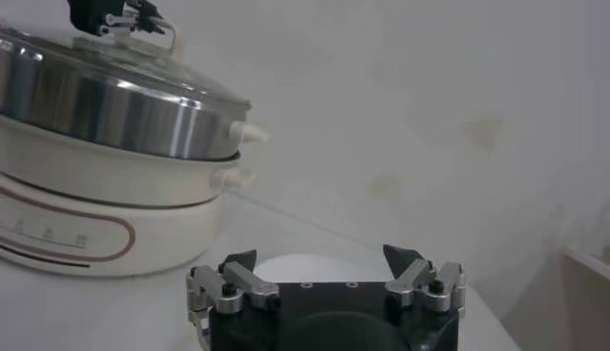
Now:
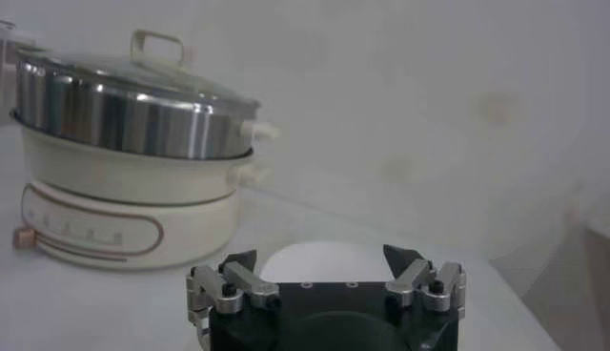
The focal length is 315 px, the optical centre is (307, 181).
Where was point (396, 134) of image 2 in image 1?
[386, 150]
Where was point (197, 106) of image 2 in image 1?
[184, 99]
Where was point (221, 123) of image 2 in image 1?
[209, 121]
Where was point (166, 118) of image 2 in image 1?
[148, 110]
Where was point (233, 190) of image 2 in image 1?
[215, 195]
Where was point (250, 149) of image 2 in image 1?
[236, 152]
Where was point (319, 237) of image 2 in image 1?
[302, 250]
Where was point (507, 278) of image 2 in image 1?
[487, 302]
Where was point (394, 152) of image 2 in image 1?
[382, 167]
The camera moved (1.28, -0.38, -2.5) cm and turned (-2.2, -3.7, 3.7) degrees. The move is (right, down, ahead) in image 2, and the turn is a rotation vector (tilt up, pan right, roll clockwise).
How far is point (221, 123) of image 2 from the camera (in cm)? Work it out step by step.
In image 1: (209, 121)
Lens distortion: small
Corrected for the turn = (209, 121) rotated by (2.2, 3.7, -3.7) degrees = (226, 115)
Disparity in y = 115 − 123 = -8 px, too small to triangulate
Depth by eye ≈ 37.9 cm
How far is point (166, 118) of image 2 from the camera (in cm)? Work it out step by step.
In image 1: (148, 110)
Lens distortion: small
Corrected for the turn = (148, 110) rotated by (2.2, 3.7, -3.7) degrees = (167, 109)
Disparity in y = 109 − 118 = -9 px, too small to triangulate
Depth by eye ≈ 33.5 cm
